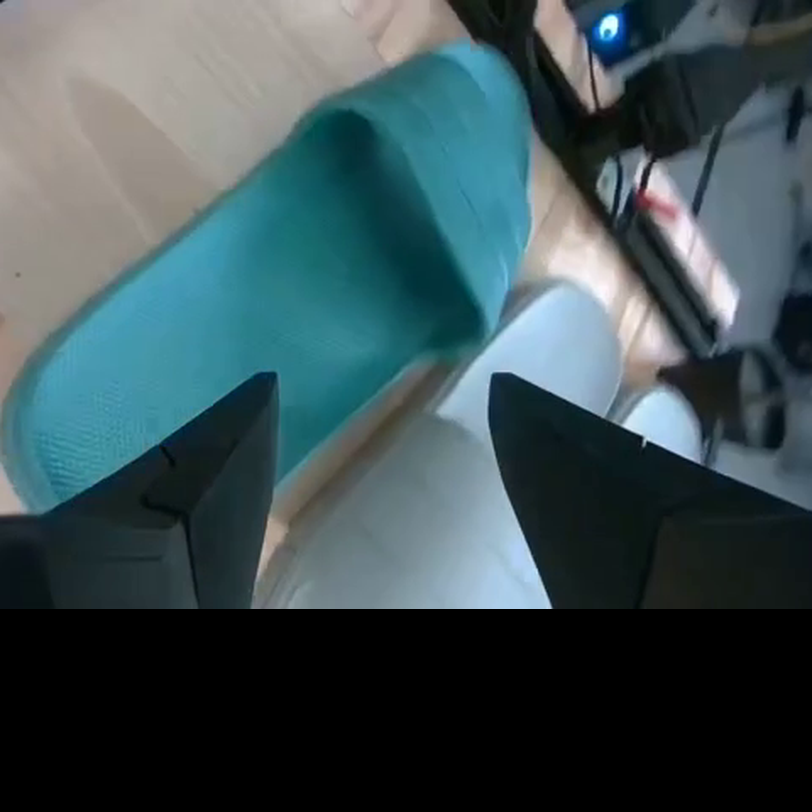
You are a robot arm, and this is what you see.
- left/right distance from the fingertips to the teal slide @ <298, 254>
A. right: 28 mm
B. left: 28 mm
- B. left: 28 mm
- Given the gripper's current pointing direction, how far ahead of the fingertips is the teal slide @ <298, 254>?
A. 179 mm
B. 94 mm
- B. 94 mm
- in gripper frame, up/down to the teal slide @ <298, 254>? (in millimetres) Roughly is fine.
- up: 2 mm
